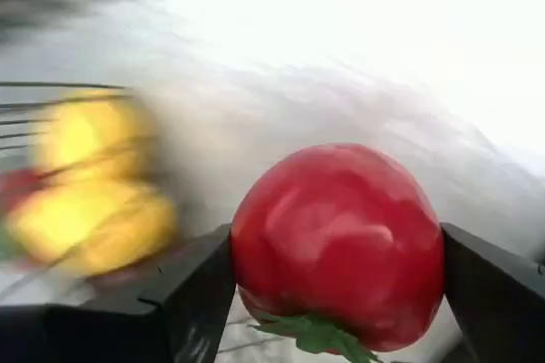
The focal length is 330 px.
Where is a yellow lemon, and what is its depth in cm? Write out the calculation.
Position in the image: (90, 226)
Edge pixels: (85, 182), (99, 273)
Apparent size = √((99 - 85)² + (273 - 182)²) = 92 px
Real size ≈ 4.9 cm
Depth = focal length · real size / apparent size = 330 · 4.9 / 92 = 17.6 cm
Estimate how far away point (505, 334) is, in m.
0.072
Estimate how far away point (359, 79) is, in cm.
17.9
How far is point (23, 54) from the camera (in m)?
0.195
